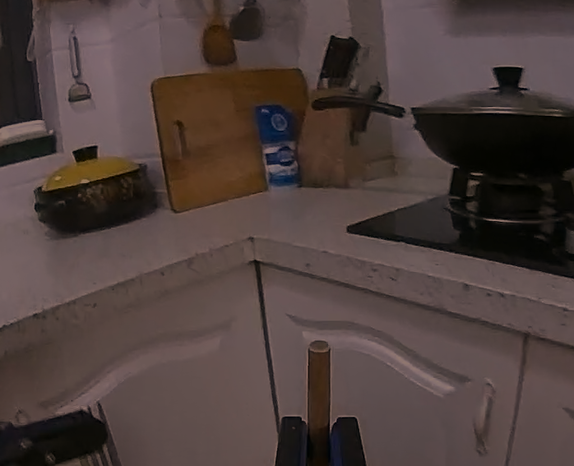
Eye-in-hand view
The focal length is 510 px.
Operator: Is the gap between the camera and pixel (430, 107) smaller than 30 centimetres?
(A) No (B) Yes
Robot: A
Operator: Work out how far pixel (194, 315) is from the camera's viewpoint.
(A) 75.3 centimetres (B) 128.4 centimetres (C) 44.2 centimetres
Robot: A
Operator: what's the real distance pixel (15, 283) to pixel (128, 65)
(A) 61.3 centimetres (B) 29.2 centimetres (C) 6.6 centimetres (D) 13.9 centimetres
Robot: A
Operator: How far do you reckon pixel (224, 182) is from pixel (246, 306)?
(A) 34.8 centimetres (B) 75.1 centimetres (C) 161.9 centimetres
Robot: A
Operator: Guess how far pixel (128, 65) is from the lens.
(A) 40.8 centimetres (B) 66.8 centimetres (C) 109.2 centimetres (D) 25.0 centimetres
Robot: C
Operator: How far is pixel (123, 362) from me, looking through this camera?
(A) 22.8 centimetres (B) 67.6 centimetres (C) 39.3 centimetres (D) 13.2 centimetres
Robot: B
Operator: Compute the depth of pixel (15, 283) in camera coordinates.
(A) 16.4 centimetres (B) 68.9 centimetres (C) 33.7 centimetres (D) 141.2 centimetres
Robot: B
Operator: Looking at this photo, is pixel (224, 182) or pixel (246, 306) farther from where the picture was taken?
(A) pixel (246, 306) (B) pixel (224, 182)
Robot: B
